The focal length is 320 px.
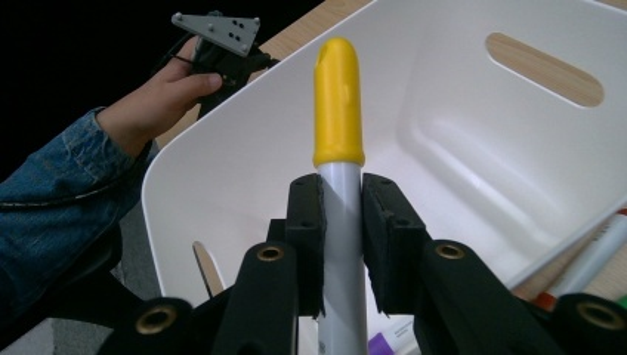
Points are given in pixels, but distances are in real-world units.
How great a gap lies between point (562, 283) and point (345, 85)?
0.219 metres

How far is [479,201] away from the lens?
27.0cm

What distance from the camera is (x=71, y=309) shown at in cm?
40.8

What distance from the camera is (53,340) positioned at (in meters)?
0.990

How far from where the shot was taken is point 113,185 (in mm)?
359

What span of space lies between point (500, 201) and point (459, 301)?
0.808ft

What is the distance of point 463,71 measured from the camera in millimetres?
256

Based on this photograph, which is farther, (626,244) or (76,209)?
(76,209)

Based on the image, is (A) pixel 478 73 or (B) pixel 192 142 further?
(A) pixel 478 73

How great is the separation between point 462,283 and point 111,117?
0.369m

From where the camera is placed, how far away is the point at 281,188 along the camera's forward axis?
0.960 feet

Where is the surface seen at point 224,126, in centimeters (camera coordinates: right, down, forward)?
(-6.2, -3.6, 22.5)

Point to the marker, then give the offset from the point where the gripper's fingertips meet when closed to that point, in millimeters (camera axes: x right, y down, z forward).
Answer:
[339, 111], offset (-1, -27, -12)

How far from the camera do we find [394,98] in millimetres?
290

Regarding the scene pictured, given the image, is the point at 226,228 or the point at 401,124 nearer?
the point at 226,228

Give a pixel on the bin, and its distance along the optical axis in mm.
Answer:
[457,148], 294 mm

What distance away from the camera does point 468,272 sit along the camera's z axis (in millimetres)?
61

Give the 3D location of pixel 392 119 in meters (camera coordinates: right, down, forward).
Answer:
(0.076, -0.056, 0.307)

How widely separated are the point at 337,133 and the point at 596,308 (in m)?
0.069
